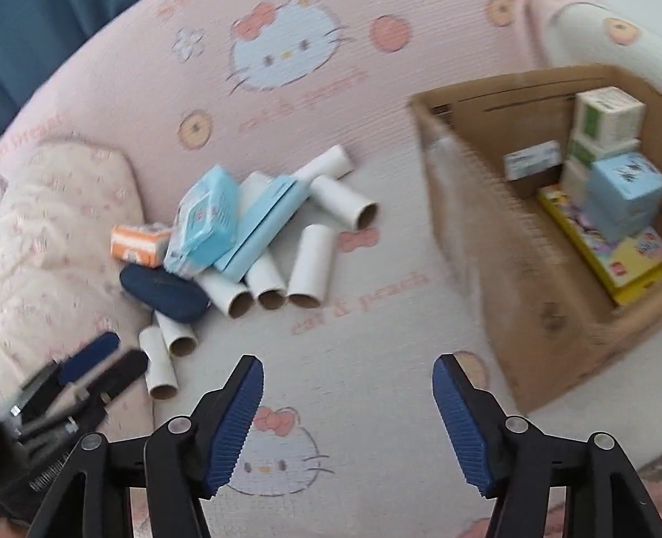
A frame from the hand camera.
the cardboard box at 545,256 or the spot at pixel 503,422 nearer to camera
A: the spot at pixel 503,422
B: the cardboard box at 545,256
-> A: the spot at pixel 503,422
What's the depth of the spot at pixel 475,74 in this frame?
A: 79.8 centimeters
B: 44.4 centimeters
C: 13.7 centimeters
D: 24.7 centimeters
-> B: 44.4 centimeters
distance from camera to the spot at pixel 406,212?
A: 20.1 centimeters
B: 43.9 centimeters
-> B: 43.9 centimeters
Does the spot at pixel 171,115 fall at a range of less than 90 centimeters from the camera?
A: No
B: Yes
-> B: Yes
Is the spot at pixel 375,522 nearer to the point the photo was taken from than the spot at pixel 148,108?
A: No
B: Yes
-> B: Yes
Camera-to-spot at pixel 212,505 range?
A: 15.4 centimeters
B: 28.5 centimeters
-> B: 28.5 centimeters
Next, the distance between the cardboard box at 545,256 and the spot at pixel 212,505.
A: 7.6 centimeters
B: 40.1 centimeters
C: 23.1 centimeters
D: 13.3 centimeters
-> B: 40.1 centimeters
